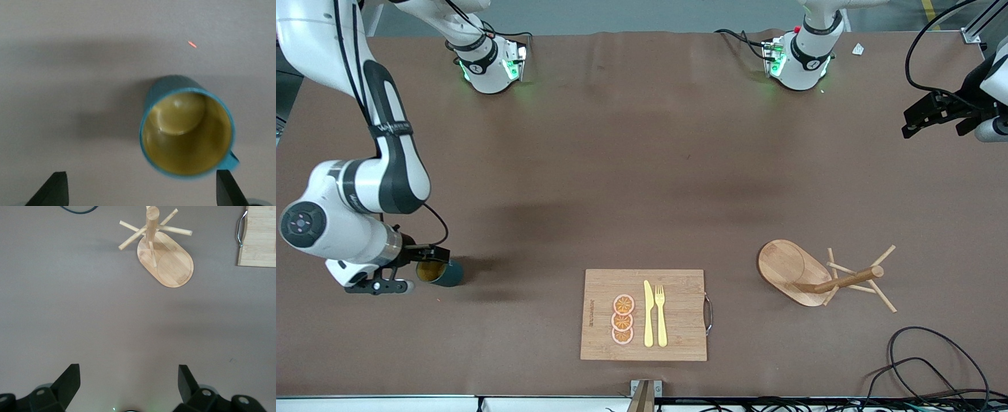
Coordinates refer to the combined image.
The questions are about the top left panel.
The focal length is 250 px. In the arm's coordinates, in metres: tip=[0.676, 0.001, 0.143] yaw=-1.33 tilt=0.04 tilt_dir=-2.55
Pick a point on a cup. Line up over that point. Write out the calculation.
Cup: pixel (186, 133)
Going straight down, the gripper lands at: (145, 139)
Gap right in the picture ≈ 0.048 m
Gap up in the picture ≈ -0.024 m, ignoring height (the point only appears above the landing spot because of the viewpoint)
Picture right, in the arm's axes = (cos(yaw), sin(yaw)) = (cos(-1.33), sin(-1.33)) = (0.238, -0.971)
Picture up, in the arm's axes = (-sin(yaw), cos(yaw)) = (0.971, 0.238)
Move = gap right × picture right + gap up × picture up = 0.048 × (0.238, -0.971) + (-0.024) × (0.971, 0.238) = (-0.012, -0.052) m
Goal = tip + move = (0.676, 0.001) + (-0.012, -0.052) = (0.664, -0.051) m
Distance to move = √((-0.012)² + (-0.052)²) = 0.053 m
Lined up to begin with (within 0.02 m)? 0.053 ≥ 0.02, so no
